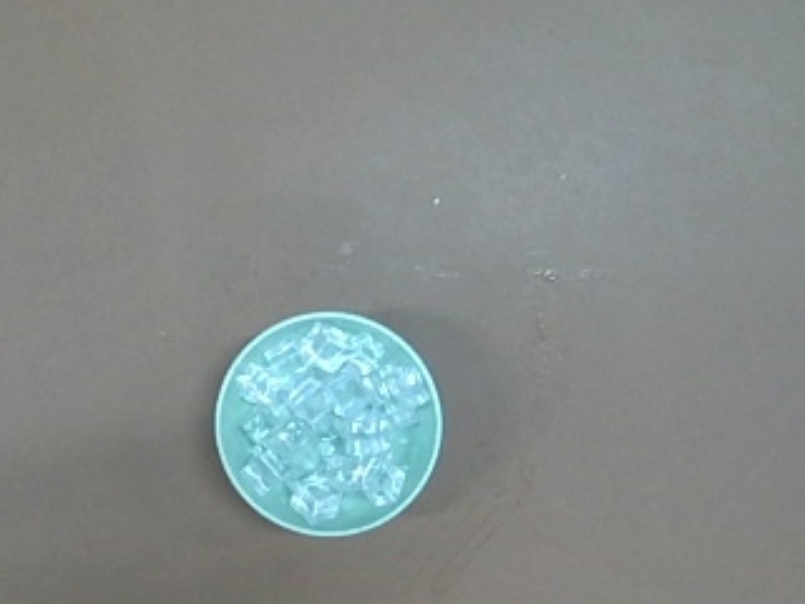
1. Not the length, the width: how wide is the pale green round dish at (421, 439)? Reply in plain English.
Probably around 5.3 inches.
2. What depth does the camera see the pale green round dish at (421, 439) at? Reply in plain English.
It's roughly 22.9 inches from the lens.
